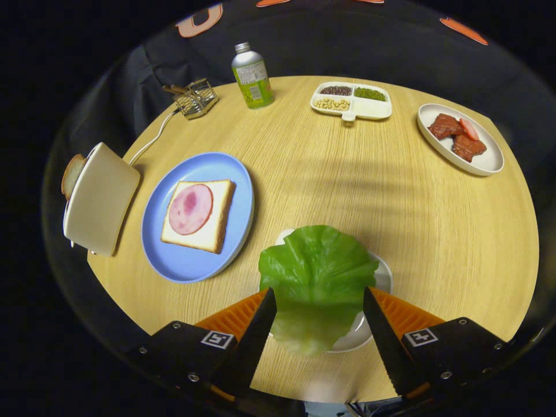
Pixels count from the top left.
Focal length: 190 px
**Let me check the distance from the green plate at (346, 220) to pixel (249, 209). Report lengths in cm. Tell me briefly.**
I don't see any green plate in this image.

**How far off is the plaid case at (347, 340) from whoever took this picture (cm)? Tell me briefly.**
I don't see a plaid case.

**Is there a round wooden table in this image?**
yes

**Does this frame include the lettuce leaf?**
yes

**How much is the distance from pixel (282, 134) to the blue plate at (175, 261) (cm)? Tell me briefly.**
I'd say 28.5 cm.

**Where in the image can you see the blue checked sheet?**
I'd need a view that shows the blue checked sheet, and this one doesn't.

